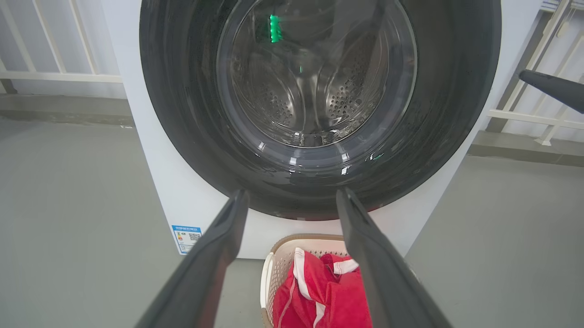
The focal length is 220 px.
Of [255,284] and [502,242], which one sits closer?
[255,284]

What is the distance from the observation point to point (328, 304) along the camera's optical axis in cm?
44.6

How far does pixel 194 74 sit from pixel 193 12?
81 millimetres

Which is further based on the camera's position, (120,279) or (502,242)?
(502,242)

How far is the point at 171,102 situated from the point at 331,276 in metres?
0.483

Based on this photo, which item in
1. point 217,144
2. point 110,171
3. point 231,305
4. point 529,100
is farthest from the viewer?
point 529,100

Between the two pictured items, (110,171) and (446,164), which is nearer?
(446,164)

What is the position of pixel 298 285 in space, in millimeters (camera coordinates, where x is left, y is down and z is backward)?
(-6, 242, -486)

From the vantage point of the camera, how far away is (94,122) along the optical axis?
4.191 feet

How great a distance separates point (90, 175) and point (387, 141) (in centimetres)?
115.2

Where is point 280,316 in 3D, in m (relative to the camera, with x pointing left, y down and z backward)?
(0.034, 0.319, -0.494)

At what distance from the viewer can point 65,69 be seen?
1176 millimetres

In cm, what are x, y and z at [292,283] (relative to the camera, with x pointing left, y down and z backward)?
(0.6, 24.0, -48.9)

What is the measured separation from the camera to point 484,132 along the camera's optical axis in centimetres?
150.2

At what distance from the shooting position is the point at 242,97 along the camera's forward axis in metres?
0.391

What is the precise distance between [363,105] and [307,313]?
1.457ft

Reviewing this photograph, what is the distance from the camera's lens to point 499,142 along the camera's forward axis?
138.3 centimetres

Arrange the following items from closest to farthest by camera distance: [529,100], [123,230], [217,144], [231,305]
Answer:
[217,144], [231,305], [123,230], [529,100]

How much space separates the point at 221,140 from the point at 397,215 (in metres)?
0.418

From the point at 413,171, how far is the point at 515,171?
1.339 meters

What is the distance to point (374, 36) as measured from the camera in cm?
32.4

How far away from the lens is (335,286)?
1.485 feet

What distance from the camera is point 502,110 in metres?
1.390
